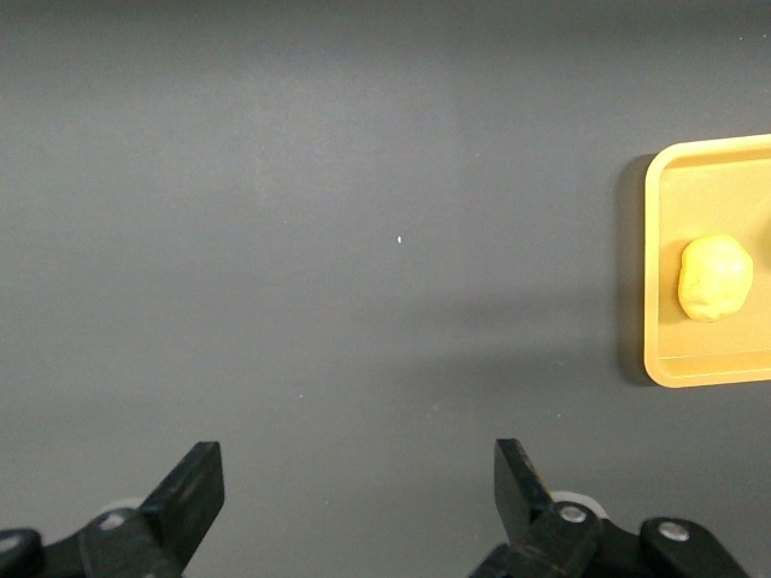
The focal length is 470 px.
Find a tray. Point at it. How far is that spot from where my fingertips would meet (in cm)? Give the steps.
Where the fingertips would meet: pixel (359, 470), depth ≈ 16.4 cm
Tray: pixel (707, 187), depth ≈ 50.3 cm
Forward = object depth − fingertip depth = 50.3 − 16.4 = 33.9 cm
Right of the fingertips ≈ 35.7 cm
Down from the fingertips ≈ -17.9 cm
Distance = √(forward² + right² + down²) = √(33.9² + 35.7² + (-17.9)²) = 52.4 cm
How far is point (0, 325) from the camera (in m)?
0.545
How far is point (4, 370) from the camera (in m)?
0.556
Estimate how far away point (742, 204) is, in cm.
50.6
